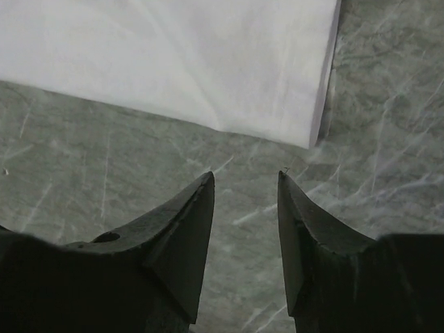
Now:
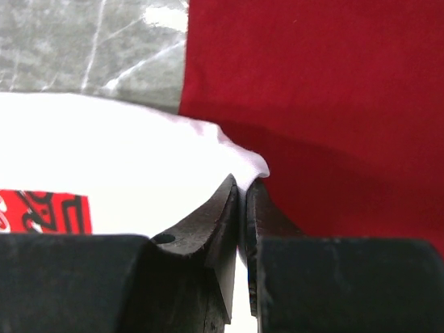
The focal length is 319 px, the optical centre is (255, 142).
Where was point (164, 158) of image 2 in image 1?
out of view
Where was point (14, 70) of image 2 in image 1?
out of view
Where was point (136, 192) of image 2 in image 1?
out of view
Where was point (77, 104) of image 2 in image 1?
out of view
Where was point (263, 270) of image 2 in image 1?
on the gripper
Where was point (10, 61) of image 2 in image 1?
out of view
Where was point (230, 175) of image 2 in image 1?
moved
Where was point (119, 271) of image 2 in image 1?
on the gripper
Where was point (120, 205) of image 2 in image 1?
out of view
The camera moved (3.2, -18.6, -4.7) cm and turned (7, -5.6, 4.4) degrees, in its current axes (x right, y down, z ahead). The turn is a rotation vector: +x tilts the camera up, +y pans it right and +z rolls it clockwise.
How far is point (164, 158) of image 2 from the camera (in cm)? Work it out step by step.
In image 1: out of view, so can't triangulate
Estimated depth ≈ 23.0 cm
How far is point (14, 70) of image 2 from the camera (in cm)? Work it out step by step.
In image 1: out of view, so can't triangulate
Estimated depth ≈ 28.7 cm
